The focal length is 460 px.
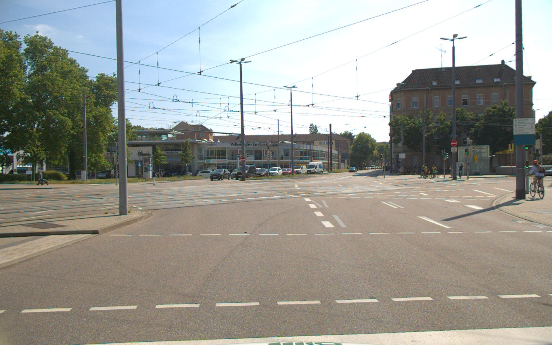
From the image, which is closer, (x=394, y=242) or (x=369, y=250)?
(x=369, y=250)

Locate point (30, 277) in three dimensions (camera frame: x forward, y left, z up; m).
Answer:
(6.61, 3.56, -1.46)

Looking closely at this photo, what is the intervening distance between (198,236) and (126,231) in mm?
2131

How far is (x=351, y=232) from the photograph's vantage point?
11.6 meters

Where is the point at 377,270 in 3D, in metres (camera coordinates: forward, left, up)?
(7.26, -1.52, -1.50)

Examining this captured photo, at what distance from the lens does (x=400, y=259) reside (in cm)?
808

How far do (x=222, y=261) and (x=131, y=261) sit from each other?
1.51m

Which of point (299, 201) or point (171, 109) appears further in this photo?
point (171, 109)

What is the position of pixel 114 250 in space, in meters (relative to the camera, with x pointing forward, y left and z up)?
(8.80, 3.15, -1.46)

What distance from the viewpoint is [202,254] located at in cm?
846

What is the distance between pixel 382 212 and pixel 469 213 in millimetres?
3134

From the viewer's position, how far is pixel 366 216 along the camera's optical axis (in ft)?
50.4

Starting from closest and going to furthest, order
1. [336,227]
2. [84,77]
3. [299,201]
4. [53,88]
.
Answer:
[336,227] < [299,201] < [53,88] < [84,77]

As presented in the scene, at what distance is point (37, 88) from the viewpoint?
198 ft

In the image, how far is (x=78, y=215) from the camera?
1565 centimetres

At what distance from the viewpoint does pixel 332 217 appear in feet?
49.7

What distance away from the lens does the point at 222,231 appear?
463 inches

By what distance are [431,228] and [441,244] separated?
9.14ft

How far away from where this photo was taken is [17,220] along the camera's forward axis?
14.3 metres

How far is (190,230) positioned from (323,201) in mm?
10245

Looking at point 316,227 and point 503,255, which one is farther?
point 316,227

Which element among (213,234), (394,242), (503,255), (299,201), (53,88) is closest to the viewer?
(503,255)

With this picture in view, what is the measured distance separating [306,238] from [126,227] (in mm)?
4865
